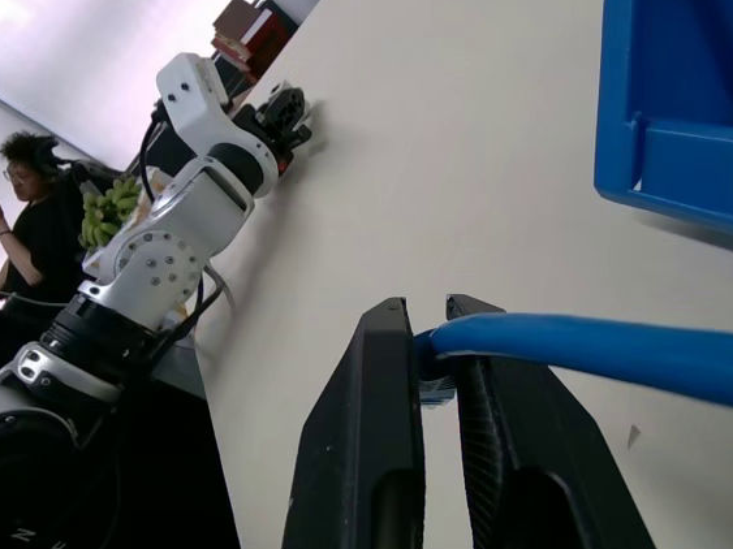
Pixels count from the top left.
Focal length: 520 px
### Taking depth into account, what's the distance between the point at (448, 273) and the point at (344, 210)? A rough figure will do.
Around 131 mm.

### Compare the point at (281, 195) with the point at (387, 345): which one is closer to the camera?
Closer: the point at (387, 345)

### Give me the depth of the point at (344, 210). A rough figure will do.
It's 360 mm away.

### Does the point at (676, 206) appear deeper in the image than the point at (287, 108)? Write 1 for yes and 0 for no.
0

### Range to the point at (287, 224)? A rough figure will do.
Somewhere near 414 mm.

